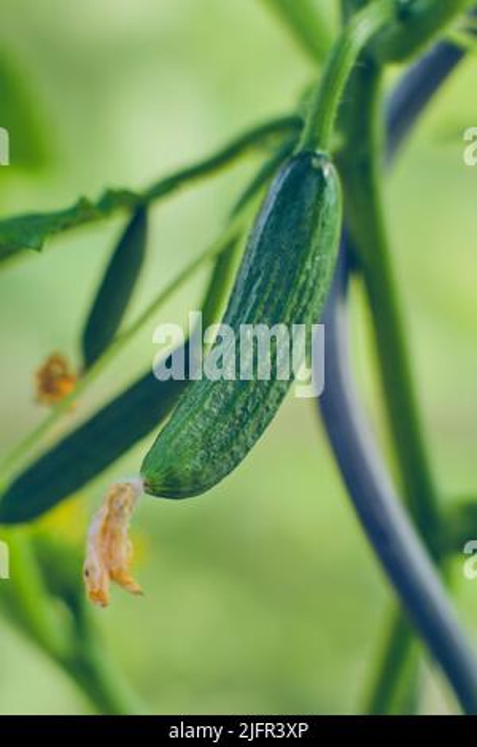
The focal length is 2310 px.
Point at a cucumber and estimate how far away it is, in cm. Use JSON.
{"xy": [256, 301], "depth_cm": 70.2}
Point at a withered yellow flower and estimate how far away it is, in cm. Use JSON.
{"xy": [112, 544], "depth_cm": 68.1}
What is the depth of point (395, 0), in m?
0.74
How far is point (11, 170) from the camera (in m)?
0.96
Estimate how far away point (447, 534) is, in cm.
83.4
